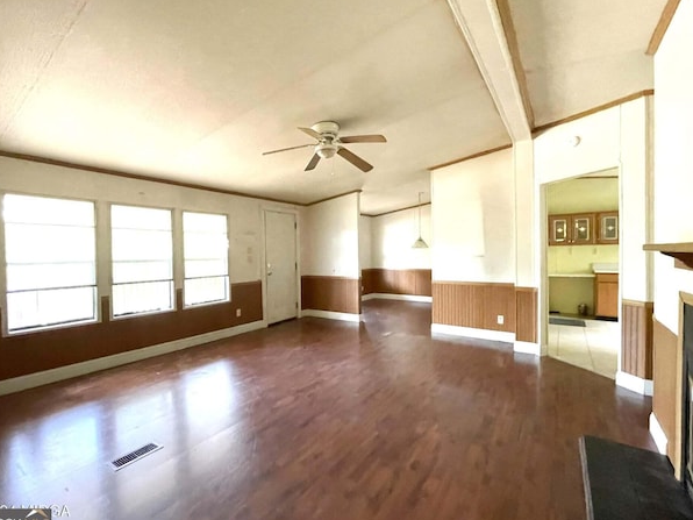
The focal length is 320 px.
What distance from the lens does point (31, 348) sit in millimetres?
3388

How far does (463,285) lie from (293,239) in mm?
3578

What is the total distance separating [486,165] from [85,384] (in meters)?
5.83

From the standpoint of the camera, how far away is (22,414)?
2802mm

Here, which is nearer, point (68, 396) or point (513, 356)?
point (68, 396)

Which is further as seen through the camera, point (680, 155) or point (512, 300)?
point (512, 300)

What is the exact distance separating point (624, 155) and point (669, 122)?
3.89 ft

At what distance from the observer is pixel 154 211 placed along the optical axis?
4544 mm

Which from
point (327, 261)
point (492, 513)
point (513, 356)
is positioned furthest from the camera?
point (327, 261)

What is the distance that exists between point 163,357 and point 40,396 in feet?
4.29

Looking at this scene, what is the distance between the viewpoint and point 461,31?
7.18 feet

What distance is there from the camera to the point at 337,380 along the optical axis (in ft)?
11.4

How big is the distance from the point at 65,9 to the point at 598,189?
764 cm

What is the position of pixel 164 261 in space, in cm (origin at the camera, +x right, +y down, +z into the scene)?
(-266, 1, 467)

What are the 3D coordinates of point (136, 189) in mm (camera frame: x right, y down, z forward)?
(-2823, -957, 4286)

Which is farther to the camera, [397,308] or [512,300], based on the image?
[397,308]

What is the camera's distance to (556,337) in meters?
4.96

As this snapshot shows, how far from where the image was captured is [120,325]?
13.4 feet

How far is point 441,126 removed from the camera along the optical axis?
3.79 meters

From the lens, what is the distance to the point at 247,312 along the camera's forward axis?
231 inches

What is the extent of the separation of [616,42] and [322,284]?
5.70m

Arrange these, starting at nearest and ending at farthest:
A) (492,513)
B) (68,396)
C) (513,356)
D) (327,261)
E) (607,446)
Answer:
(492,513)
(607,446)
(68,396)
(513,356)
(327,261)

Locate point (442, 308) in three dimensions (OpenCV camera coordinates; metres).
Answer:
(1.61, 0.82, 5.50)
